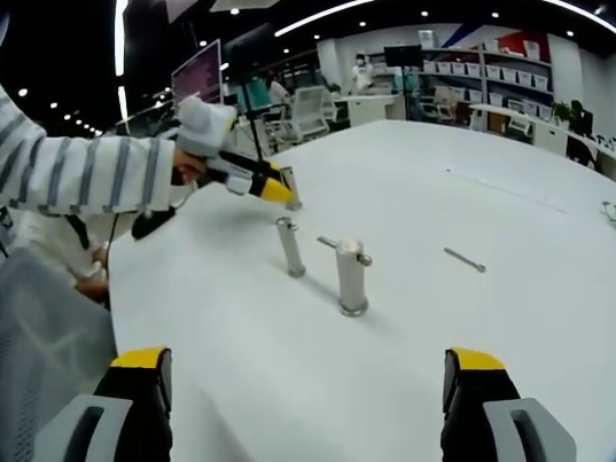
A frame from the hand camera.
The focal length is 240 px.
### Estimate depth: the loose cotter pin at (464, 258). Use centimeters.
21.7 cm.

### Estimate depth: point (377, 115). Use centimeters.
318.1 cm.

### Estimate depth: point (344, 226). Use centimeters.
30.8 cm.

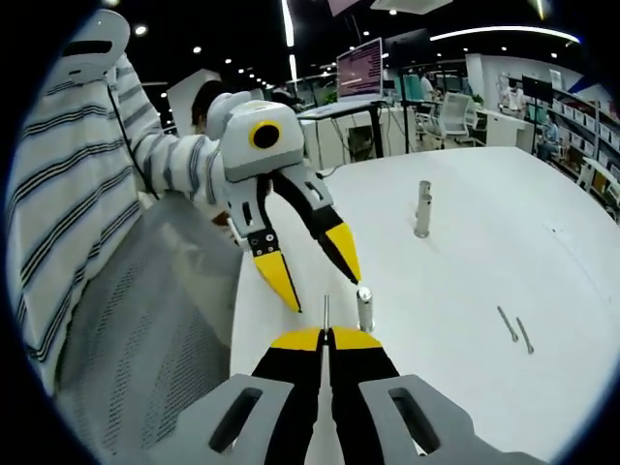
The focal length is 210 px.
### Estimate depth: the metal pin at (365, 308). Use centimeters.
16.6 cm.

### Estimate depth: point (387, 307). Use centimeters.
21.2 cm.

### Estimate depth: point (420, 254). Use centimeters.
26.0 cm.

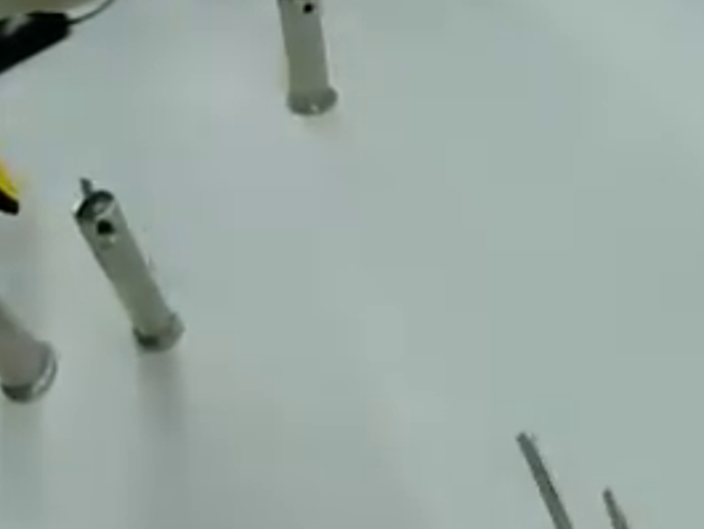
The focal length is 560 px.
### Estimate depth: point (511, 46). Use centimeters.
33.6 cm.

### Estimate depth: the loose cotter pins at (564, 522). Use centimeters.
14.4 cm.

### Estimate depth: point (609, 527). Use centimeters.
14.2 cm.

